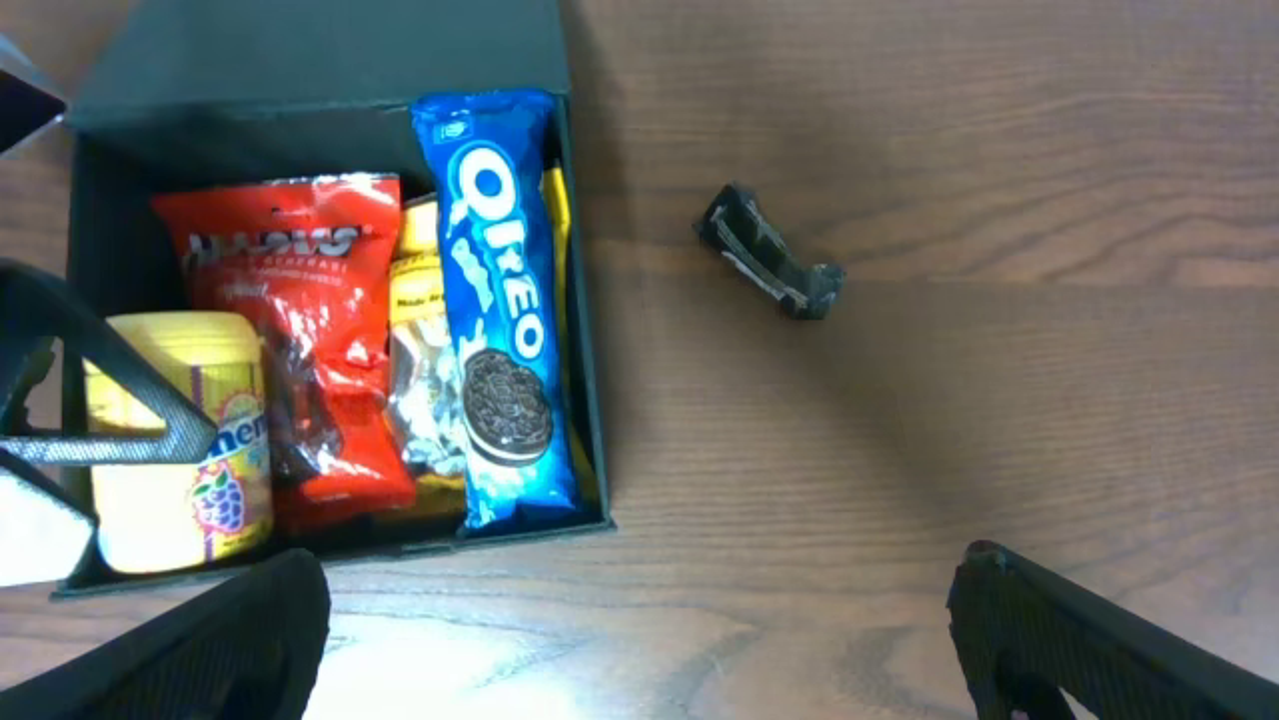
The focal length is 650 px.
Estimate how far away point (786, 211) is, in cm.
36.0
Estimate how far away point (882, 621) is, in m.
0.323
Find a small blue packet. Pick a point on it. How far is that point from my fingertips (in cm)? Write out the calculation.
Where the fingertips would meet: pixel (632, 595), depth ≈ 9.5 cm
Small blue packet: pixel (482, 131), depth ≈ 25.6 cm
Forward = object depth - fingertip depth = 25.6 - 9.5 = 16.1 cm
Right of the fingertips ≈ -5.9 cm
Down from the fingertips ≈ -12.4 cm
Total distance = sqrt(forward^2 + right^2 + down^2) = sqrt(16.1^2 + (-5.9)^2 + (-12.4)^2) = 21.2 cm
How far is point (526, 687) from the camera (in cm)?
30.4
